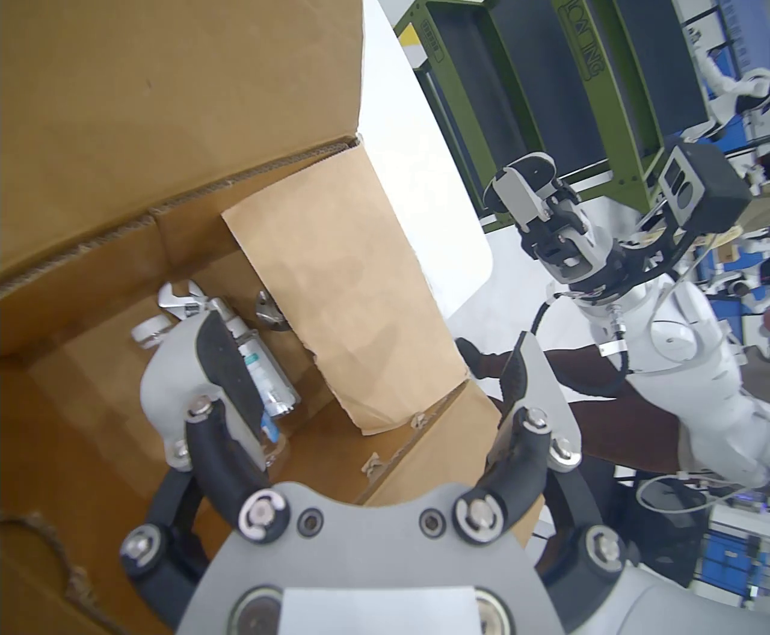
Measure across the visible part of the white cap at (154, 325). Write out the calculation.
Physical size ~ 3.3 cm
Edges: (137, 343), (165, 315)
Size in the image = sqrt((165 - 137)**2 + (343 - 315)**2) = 40 px
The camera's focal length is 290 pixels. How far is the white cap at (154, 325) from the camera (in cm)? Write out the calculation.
Distance from the camera = focal length * physical size / size in the image = 290 * 3.3 / 40 = 23.9 cm
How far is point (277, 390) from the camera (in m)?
0.299
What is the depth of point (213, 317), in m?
0.106
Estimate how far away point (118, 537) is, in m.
0.191
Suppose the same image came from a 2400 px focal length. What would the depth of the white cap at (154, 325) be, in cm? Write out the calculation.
Distance from the camera = focal length * physical size / size in the image = 2400 * 3.3 / 40 = 198.0 cm
